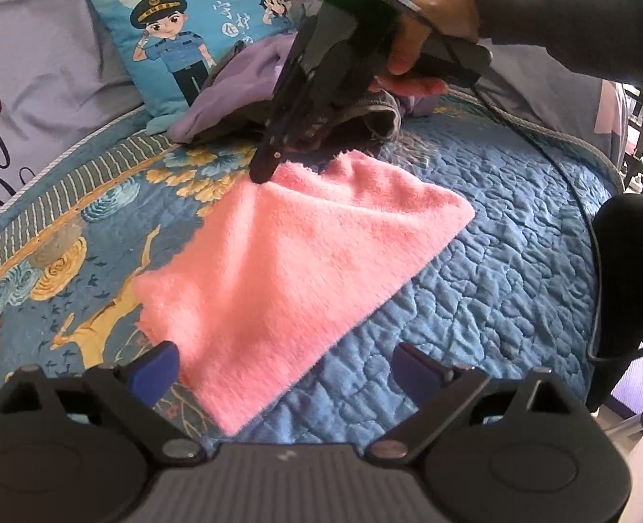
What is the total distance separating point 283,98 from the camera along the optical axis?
271mm

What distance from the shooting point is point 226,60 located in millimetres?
501

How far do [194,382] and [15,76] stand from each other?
58.7cm

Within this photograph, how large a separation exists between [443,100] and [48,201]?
2.201 ft

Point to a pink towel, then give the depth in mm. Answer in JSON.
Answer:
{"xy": [301, 260], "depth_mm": 253}

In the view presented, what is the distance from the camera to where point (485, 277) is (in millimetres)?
283

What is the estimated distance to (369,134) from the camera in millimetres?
434

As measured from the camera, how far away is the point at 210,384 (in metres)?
0.204

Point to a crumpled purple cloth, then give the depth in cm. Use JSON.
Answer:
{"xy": [233, 88], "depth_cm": 35.0}

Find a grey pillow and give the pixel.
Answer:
(5, 65)

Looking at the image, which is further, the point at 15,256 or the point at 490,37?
the point at 15,256

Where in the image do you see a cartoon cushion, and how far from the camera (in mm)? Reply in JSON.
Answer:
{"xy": [187, 41], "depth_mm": 476}

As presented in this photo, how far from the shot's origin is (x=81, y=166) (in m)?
0.450

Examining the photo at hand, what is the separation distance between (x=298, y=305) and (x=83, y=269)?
241mm

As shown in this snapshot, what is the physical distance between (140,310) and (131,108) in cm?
46.0

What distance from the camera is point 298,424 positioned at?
20.9 centimetres

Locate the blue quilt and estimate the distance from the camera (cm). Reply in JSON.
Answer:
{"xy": [506, 251], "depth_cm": 30.4}

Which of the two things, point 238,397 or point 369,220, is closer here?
point 238,397

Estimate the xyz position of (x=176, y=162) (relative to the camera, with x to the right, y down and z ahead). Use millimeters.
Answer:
(-193, -133, 434)

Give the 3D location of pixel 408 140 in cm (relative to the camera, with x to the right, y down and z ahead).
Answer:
(12.0, -16.2, 45.0)

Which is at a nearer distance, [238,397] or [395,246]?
[238,397]

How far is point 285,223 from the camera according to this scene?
268mm
